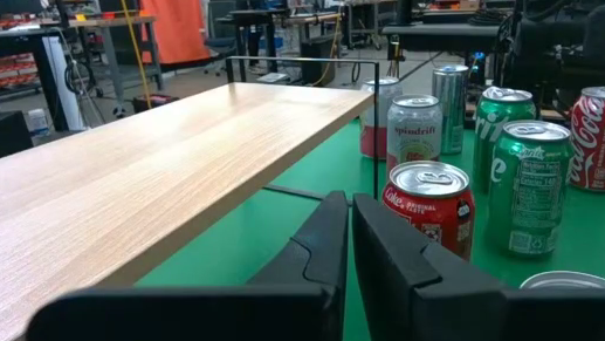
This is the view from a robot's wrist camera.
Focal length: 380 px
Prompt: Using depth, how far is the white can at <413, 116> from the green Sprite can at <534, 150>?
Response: 141mm

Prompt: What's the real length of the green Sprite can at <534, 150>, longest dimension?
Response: 125mm

